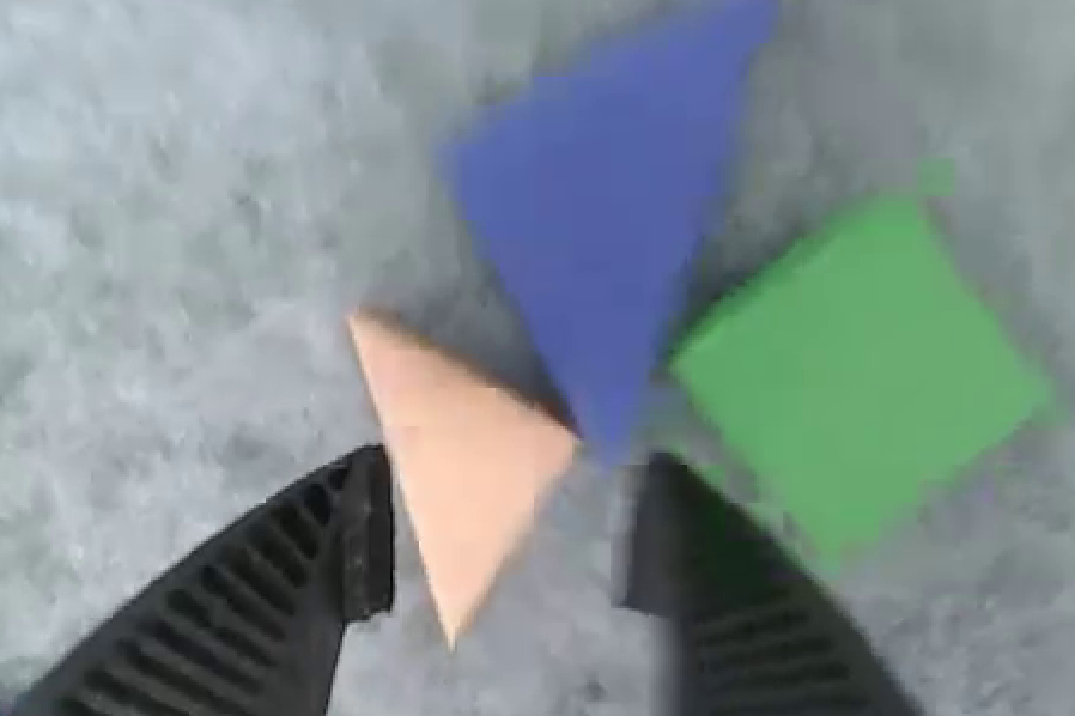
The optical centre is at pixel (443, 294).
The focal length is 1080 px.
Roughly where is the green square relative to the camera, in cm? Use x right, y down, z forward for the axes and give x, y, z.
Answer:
5.3, 0.9, 13.9
